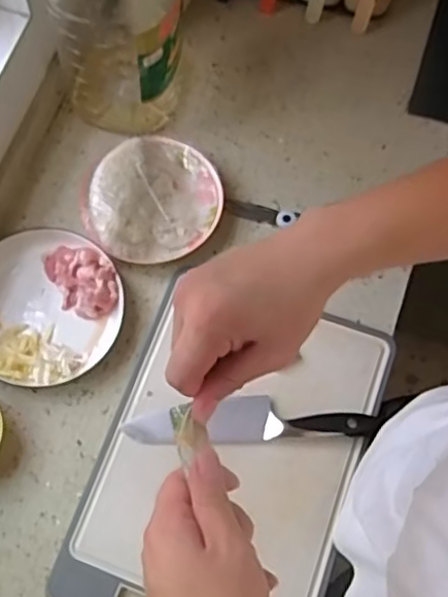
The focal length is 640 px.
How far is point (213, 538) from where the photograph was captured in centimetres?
35.0

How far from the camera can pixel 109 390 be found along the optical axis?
755 mm

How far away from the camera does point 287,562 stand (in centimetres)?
69.7

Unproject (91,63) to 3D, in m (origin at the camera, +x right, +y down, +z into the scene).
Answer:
(-0.160, -0.279, 0.761)

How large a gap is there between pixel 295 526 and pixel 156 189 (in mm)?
443

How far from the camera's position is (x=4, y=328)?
0.764 metres

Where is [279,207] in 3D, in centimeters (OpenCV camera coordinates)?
(7.0, -11.8, 85.7)

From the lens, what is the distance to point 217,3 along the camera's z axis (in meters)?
0.962

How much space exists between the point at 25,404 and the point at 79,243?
213 millimetres

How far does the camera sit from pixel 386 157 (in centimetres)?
89.9

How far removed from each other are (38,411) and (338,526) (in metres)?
0.366

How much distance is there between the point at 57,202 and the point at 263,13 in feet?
1.365

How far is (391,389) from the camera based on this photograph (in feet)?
4.989

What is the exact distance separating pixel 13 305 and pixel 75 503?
0.256 m

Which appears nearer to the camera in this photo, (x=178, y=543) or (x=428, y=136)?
(x=178, y=543)

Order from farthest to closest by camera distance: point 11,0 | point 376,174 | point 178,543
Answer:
point 376,174, point 11,0, point 178,543

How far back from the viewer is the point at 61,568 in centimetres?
67.2

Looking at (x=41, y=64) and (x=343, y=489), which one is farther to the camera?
(x=41, y=64)

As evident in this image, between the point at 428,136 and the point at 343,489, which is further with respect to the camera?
the point at 428,136

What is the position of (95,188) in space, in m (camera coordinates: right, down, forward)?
(-0.162, -0.136, 0.790)

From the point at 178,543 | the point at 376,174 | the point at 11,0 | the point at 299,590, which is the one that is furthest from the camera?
the point at 376,174

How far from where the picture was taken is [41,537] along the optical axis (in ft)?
2.291

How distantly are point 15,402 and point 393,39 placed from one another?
28.10 inches
